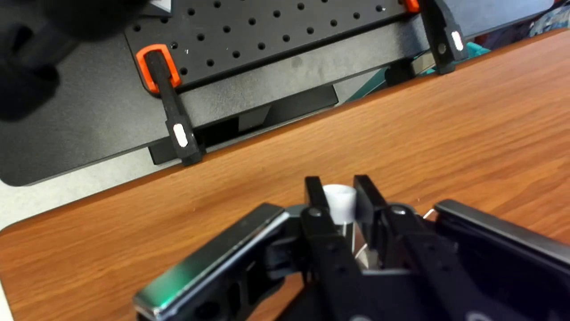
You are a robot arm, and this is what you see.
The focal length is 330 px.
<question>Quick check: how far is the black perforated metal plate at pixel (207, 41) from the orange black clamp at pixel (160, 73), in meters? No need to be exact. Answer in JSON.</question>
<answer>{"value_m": 0.06}</answer>
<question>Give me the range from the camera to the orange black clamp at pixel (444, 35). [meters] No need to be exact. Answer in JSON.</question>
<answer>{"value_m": 0.30}</answer>
